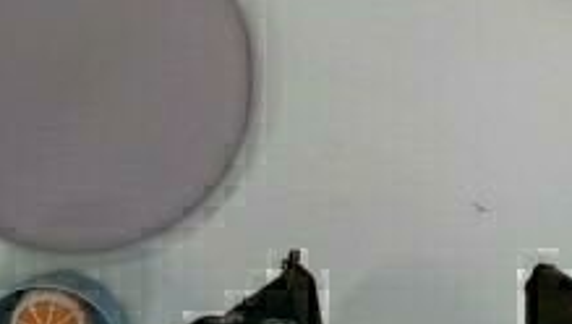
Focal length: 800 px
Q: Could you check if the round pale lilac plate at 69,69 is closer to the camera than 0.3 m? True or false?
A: false
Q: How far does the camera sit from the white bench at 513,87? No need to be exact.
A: Looks like 0.51 m.
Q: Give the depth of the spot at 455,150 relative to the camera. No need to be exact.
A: Looks like 0.51 m.
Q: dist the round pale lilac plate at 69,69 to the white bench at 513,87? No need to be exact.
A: Around 0.28 m, point to point.
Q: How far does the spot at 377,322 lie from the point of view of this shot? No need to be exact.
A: The depth is 0.50 m.
